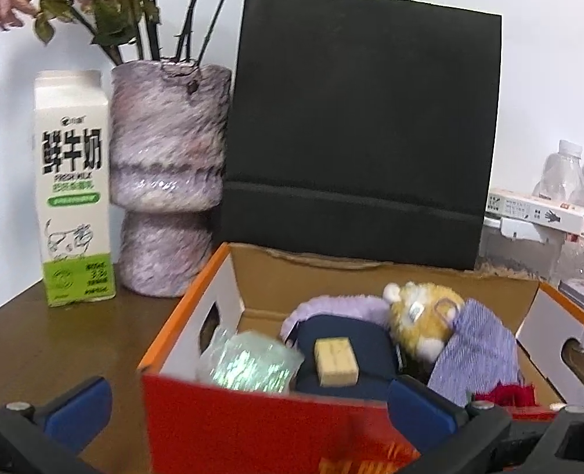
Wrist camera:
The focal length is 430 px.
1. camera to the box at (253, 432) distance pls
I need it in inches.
Its depth is about 7.2 inches.
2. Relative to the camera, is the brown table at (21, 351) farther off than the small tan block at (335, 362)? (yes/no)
yes
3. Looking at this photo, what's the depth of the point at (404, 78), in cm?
About 37.6 centimeters.
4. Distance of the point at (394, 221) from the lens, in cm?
Looks like 40.3 centimeters.
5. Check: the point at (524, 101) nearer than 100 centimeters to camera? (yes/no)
yes
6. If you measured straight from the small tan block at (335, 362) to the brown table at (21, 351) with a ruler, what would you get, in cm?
I'd say 25.3 centimeters.
